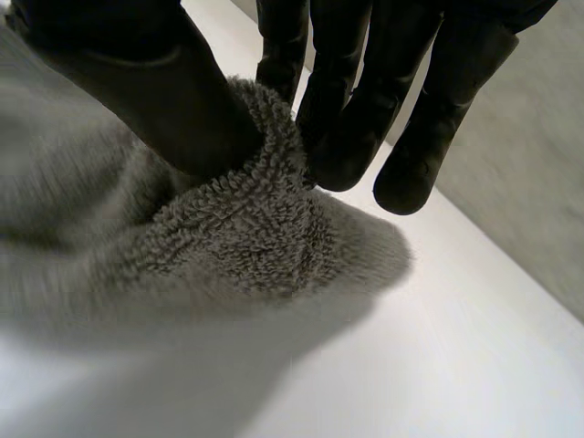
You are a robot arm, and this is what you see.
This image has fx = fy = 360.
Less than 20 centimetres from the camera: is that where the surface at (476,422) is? no
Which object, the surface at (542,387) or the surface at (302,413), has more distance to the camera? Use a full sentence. Comparing the surface at (542,387) with the surface at (302,413), the object at greater depth is the surface at (542,387).
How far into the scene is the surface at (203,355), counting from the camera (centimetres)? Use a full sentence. The depth of the surface at (203,355) is 19.6 centimetres.
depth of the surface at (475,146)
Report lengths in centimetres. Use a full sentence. The estimated depth of the surface at (475,146) from the camera is 57.6 centimetres.
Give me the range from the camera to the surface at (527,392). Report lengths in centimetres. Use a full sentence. Along the camera's viewing axis, the surface at (527,392) is 35.7 centimetres out.
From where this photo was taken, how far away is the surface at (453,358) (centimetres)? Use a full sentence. The depth of the surface at (453,358) is 32.9 centimetres.
